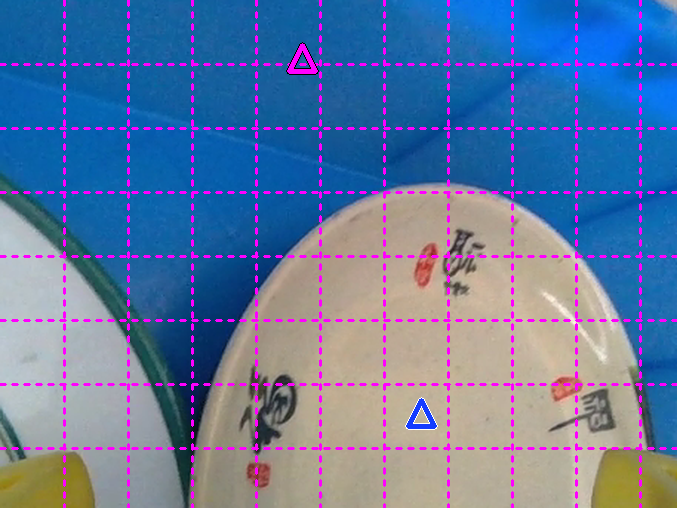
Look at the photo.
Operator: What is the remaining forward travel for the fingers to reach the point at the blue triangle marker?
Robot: 61 mm
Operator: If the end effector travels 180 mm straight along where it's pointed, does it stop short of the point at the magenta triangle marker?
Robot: No
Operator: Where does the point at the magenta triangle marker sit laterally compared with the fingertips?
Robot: Left 9 mm
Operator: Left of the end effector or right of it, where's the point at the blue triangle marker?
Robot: Right
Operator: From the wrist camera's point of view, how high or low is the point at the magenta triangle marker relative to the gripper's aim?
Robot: Up 56 mm
